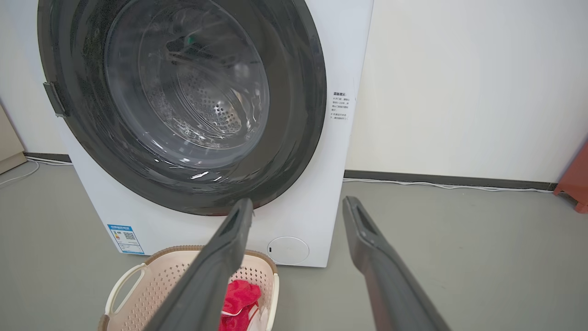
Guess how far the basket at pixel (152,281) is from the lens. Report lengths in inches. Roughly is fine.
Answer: Estimated at 20 inches.
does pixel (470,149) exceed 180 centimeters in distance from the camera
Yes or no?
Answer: no
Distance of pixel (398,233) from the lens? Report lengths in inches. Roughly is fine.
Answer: It's 31 inches away.
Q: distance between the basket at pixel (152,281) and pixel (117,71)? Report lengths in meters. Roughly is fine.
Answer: Somewhere around 0.45 meters.
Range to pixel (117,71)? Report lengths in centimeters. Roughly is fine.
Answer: The camera is 41 centimeters from pixel (117,71).
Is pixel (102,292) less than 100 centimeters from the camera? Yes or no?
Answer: yes
